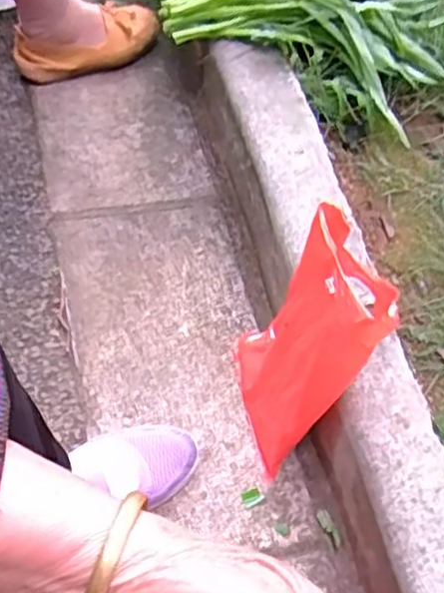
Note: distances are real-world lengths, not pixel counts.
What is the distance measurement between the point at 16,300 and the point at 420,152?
1.973 ft

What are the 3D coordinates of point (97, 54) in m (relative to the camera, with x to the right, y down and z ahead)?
(-0.196, -0.376, 1.116)

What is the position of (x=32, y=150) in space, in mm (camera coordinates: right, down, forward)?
(-279, -213, 1030)

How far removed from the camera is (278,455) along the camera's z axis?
0.750 meters

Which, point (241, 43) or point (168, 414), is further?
point (241, 43)

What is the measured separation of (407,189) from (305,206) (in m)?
0.205

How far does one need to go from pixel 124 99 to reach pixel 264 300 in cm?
41.8

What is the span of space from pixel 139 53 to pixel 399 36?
40.4 cm

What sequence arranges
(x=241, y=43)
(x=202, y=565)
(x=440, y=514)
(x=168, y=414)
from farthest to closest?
(x=241, y=43), (x=168, y=414), (x=440, y=514), (x=202, y=565)

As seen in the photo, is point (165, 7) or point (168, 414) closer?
point (168, 414)

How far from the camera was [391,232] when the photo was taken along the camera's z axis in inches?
36.54

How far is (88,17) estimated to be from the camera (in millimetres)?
1099

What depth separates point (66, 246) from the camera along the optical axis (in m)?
0.931

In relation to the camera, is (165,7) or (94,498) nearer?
(94,498)

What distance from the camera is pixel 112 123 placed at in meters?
1.081

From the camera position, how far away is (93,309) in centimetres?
88.7

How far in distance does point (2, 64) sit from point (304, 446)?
2.490 feet

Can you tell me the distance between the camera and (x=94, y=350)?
2.790 ft

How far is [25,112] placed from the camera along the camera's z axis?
1076 mm

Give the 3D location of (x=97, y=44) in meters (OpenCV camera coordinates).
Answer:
(-0.194, -0.388, 1.107)

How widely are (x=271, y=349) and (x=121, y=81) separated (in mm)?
558

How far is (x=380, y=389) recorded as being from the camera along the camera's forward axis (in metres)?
0.721

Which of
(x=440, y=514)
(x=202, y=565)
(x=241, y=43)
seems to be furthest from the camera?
(x=241, y=43)
